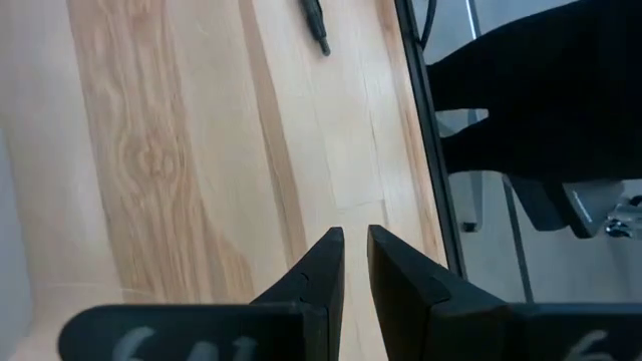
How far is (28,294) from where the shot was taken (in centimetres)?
14.3

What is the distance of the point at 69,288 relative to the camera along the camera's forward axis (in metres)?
0.150

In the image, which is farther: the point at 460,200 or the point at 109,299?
the point at 460,200

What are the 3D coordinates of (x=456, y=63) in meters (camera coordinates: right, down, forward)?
(0.346, -0.314, 0.844)

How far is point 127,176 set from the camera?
0.167m

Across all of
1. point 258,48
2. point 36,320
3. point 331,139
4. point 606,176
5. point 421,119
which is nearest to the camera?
point 36,320

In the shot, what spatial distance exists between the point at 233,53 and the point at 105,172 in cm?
10.2

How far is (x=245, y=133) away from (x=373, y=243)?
0.133 metres

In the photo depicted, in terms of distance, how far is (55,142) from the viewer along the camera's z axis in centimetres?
15.4

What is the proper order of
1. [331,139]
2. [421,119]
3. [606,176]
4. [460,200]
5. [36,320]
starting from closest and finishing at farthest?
1. [36,320]
2. [331,139]
3. [421,119]
4. [606,176]
5. [460,200]

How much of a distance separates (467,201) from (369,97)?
1.380m

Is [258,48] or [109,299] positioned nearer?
[109,299]

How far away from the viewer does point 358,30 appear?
0.257m

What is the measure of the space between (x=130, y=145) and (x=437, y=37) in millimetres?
1723

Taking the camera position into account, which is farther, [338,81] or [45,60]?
[338,81]

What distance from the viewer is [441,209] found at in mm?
280

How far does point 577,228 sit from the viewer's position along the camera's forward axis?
0.963 m

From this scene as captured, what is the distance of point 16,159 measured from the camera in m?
0.146

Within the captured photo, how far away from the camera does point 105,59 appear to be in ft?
0.552

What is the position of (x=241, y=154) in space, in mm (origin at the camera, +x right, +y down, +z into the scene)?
(-51, -18, 199)

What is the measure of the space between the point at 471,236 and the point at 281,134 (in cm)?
148.7

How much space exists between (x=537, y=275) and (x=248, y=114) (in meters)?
2.008

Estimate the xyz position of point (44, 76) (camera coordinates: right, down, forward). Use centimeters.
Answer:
(-13.5, -5.2, 15.5)
